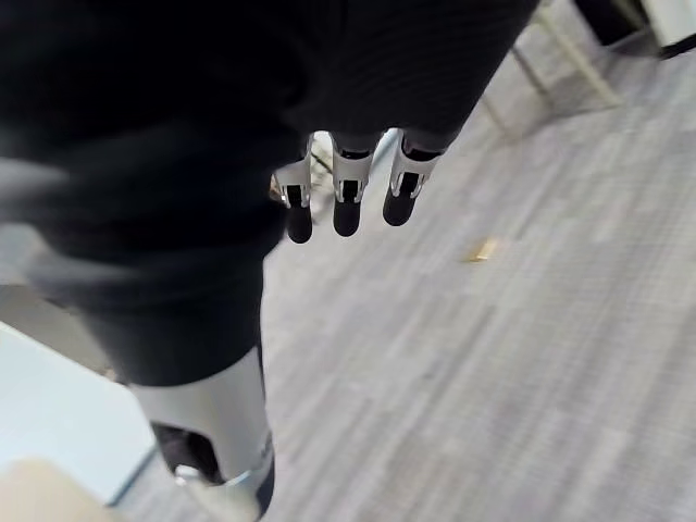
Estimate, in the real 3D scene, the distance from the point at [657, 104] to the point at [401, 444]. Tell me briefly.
118.6 centimetres
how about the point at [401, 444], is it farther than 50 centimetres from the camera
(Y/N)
Y.
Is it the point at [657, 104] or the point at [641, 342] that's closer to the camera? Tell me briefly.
The point at [641, 342] is nearer.
